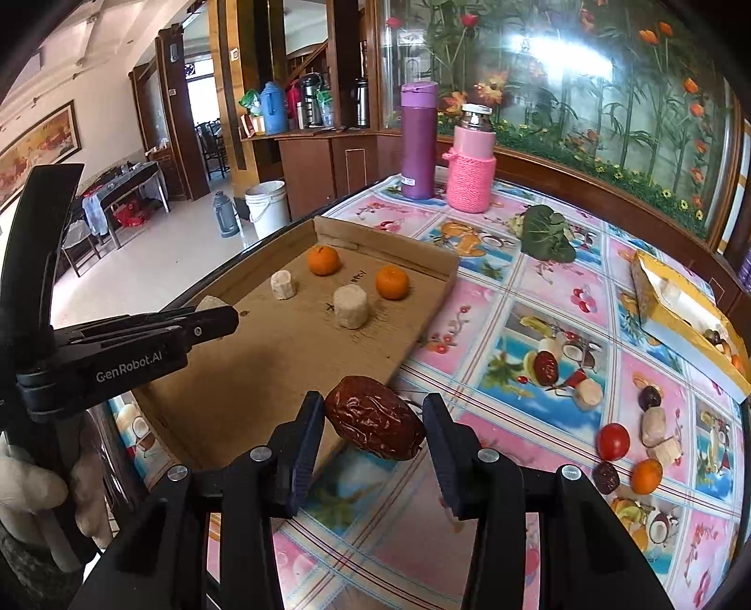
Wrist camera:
### pos of the wrinkled date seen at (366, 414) relative to cam, x right, y down, z forward, in m
(-0.002, 0.035, 0.108)

